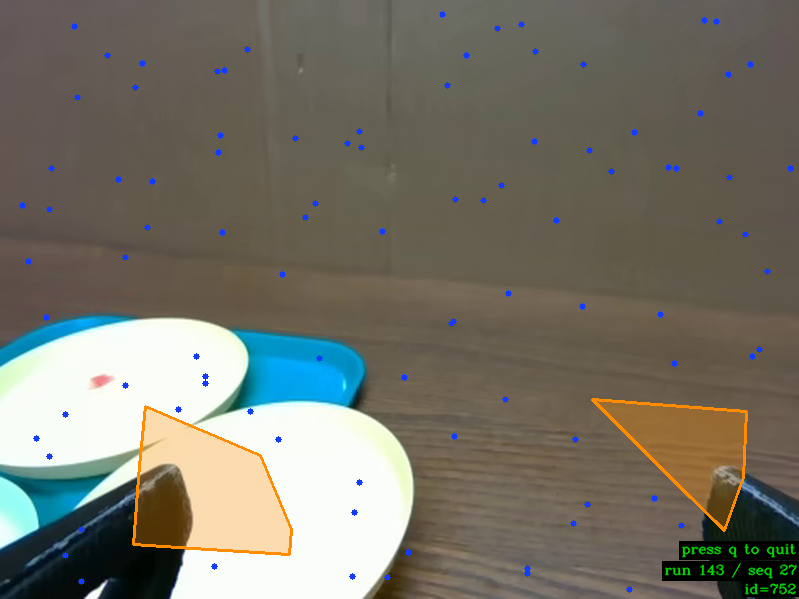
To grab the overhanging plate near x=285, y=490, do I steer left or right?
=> Left.
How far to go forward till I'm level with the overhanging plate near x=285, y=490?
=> 0.177 meters.
